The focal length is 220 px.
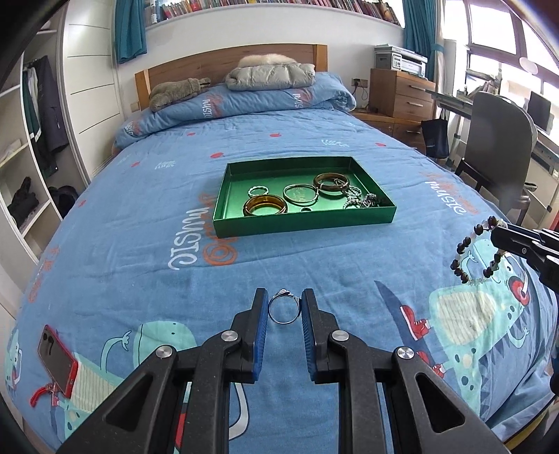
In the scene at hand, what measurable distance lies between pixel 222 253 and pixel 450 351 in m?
0.343

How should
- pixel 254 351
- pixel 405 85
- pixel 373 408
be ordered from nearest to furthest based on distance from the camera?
pixel 373 408, pixel 254 351, pixel 405 85

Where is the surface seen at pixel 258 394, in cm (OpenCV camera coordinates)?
(-2.6, 15.9, 17.5)

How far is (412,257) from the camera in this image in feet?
0.934

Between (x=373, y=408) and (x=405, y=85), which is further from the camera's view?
(x=405, y=85)

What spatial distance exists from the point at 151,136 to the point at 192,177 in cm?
85.1

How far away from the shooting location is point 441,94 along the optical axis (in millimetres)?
941

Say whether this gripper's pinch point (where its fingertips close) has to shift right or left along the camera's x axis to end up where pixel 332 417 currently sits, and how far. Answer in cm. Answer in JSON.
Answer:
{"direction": "right", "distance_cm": 4.7}

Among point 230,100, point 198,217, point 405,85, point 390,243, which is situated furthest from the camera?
point 405,85

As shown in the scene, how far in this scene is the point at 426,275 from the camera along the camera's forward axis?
259 millimetres

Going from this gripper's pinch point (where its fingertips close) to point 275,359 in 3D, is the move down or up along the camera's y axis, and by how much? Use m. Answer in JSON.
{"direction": "down", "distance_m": 0.093}

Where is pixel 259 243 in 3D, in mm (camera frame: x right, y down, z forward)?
(-37, 8, 315)

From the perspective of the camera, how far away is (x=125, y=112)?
125.0 centimetres

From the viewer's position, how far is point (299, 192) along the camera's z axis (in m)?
0.415

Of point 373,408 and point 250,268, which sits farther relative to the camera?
point 250,268

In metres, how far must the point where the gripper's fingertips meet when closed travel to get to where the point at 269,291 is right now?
0.132

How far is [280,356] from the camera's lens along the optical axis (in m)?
0.204

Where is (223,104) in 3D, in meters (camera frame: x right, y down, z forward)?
(-0.352, -0.767, 1.034)

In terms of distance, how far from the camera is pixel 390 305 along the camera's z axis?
233mm

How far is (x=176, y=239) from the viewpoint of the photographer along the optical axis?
0.330 metres

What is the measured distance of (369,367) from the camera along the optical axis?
0.057m

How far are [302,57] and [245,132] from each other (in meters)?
1.141

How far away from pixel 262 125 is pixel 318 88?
0.584 meters

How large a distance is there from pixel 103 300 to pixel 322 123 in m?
1.021

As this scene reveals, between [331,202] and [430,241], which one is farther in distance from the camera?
[331,202]

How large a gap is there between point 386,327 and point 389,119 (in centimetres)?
175.0

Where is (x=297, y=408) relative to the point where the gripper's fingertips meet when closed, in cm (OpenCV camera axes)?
(1.3, 13.3, 3.3)
